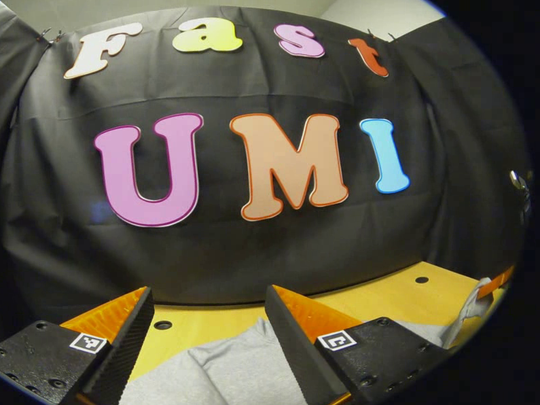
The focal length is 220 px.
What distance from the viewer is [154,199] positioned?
0.492m

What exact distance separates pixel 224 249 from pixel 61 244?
0.502 meters

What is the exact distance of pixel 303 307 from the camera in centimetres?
11.6

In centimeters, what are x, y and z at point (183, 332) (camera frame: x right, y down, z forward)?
(-18.7, 38.1, 42.7)

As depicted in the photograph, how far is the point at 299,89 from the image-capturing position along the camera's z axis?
0.576 metres

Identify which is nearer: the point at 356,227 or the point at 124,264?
the point at 124,264

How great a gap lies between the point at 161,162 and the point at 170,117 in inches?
5.40

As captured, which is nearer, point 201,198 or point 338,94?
point 201,198

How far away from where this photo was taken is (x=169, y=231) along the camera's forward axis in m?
0.503

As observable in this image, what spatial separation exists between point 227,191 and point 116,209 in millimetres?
303

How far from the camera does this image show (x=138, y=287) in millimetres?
504

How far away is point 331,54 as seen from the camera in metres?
0.615

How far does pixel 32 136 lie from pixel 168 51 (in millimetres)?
555

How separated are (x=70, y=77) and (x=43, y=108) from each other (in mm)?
163

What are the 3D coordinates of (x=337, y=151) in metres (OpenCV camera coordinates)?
(0.205, -0.160, 0.601)

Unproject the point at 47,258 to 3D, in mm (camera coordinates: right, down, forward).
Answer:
(-640, 214, 369)

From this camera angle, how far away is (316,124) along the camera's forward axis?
0.579 m

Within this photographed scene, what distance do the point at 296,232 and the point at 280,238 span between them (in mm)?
48

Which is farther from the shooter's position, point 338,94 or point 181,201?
point 338,94

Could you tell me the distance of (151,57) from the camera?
461 millimetres

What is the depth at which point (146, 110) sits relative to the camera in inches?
18.44
